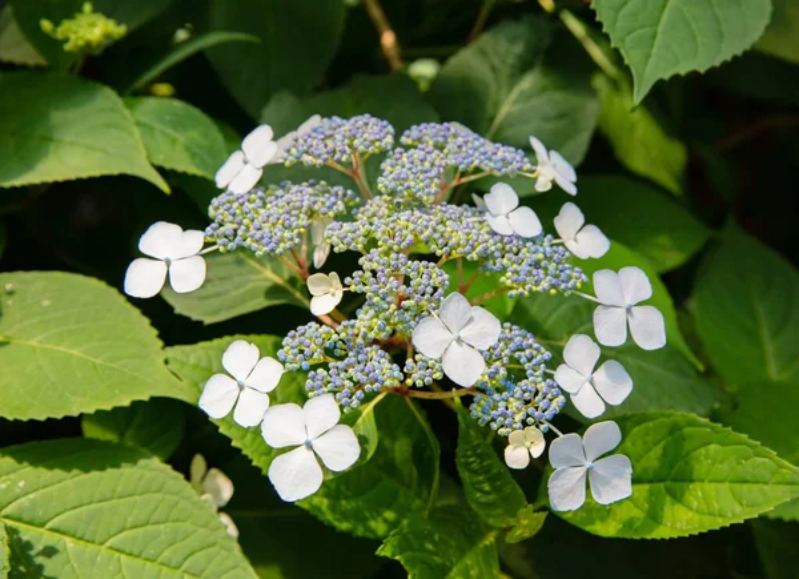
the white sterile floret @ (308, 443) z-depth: 339 mm
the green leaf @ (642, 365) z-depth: 415 mm
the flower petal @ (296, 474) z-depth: 338 mm
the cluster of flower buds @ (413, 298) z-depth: 349 mm
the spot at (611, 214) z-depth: 499 mm
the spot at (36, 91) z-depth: 444 mm
